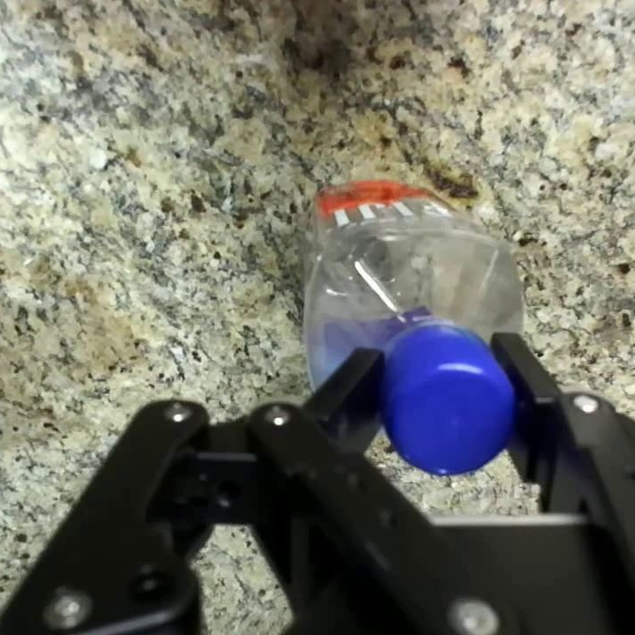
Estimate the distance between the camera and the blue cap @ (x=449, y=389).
Around 136 millimetres.
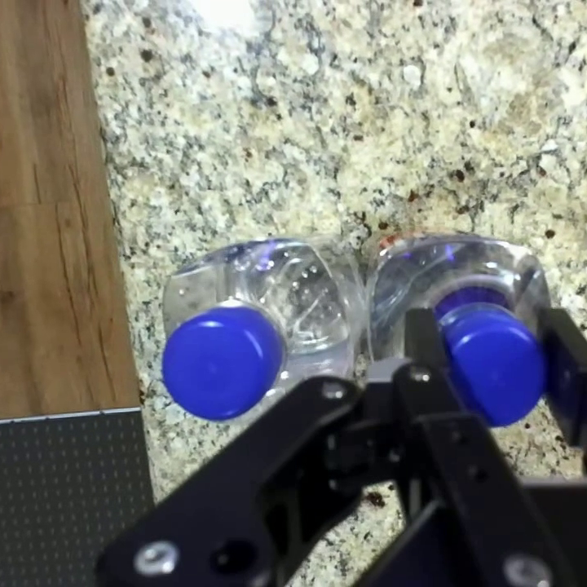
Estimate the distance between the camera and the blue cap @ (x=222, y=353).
Around 159 millimetres.
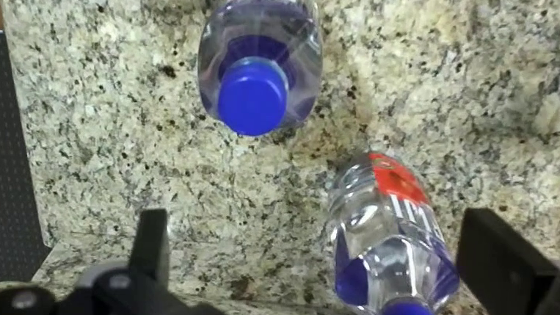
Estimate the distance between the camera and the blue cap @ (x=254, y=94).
Around 226 millimetres.
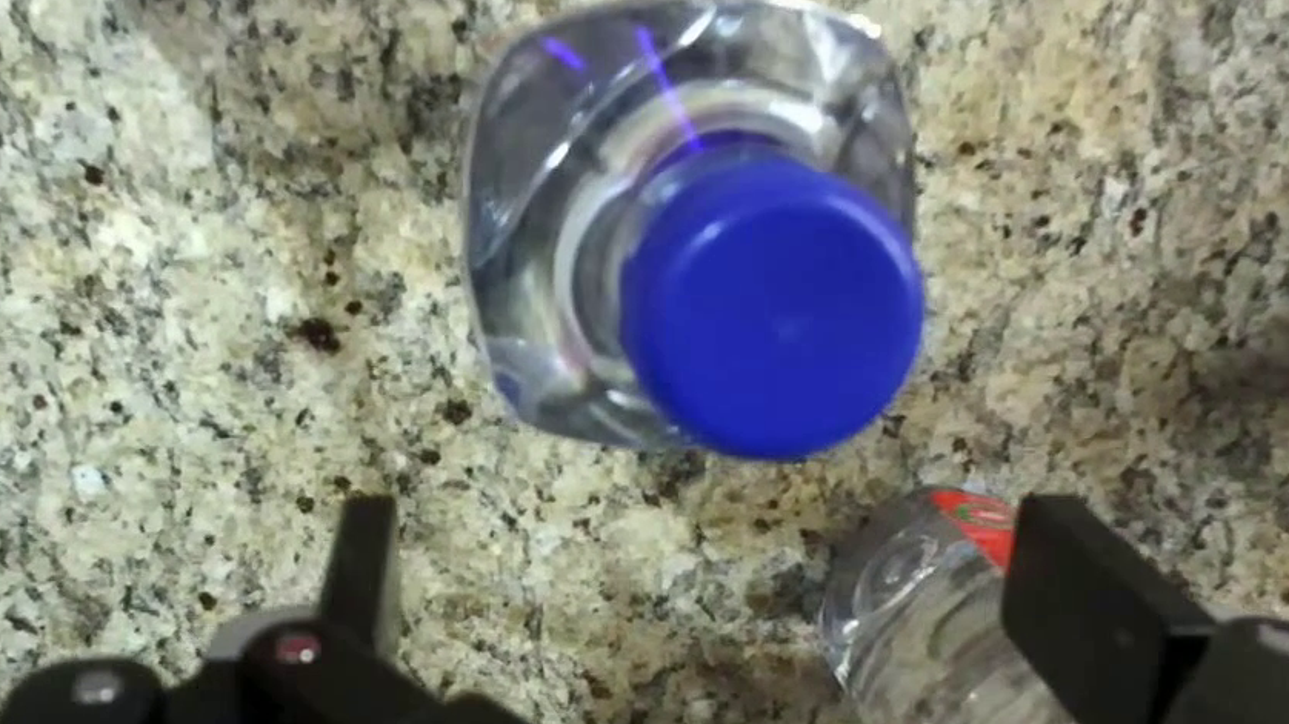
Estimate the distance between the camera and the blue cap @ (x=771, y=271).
Around 107 millimetres.
